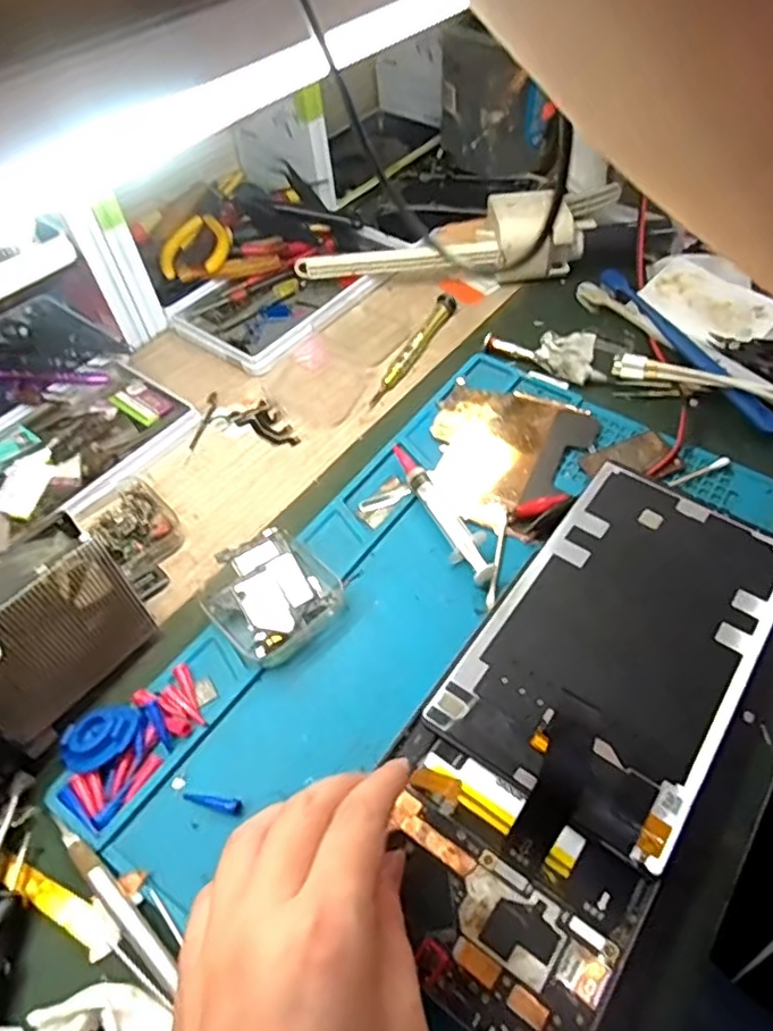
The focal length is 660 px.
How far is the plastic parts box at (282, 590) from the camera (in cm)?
35.8
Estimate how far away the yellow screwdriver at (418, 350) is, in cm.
49.6
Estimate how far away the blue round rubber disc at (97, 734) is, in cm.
31.4
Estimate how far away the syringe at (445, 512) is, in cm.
39.6
